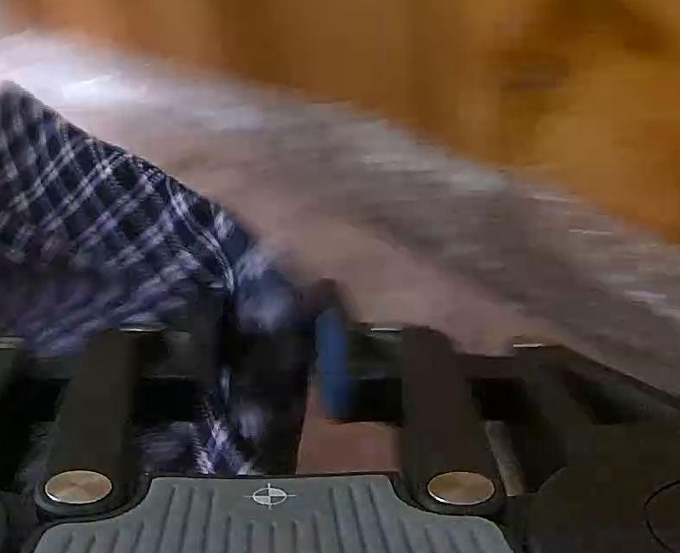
- relative depth the surface at (513, 399) wrt the surface at (63, 488): 1 inch
- the surface at (663, 428) depth value: 3 inches
- spatial distance the surface at (513, 399) to the surface at (663, 428): 1 inch
